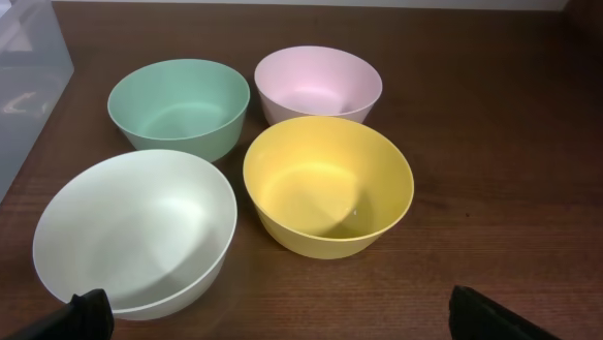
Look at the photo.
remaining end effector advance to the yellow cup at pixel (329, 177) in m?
0.199
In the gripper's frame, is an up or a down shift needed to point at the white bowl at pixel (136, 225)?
down
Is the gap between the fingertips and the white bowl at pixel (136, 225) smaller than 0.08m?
no
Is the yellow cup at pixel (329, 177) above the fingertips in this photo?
yes
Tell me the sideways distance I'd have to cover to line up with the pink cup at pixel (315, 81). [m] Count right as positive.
0.045
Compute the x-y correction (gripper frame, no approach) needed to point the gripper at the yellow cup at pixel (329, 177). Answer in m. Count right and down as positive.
(0.049, 0.045)
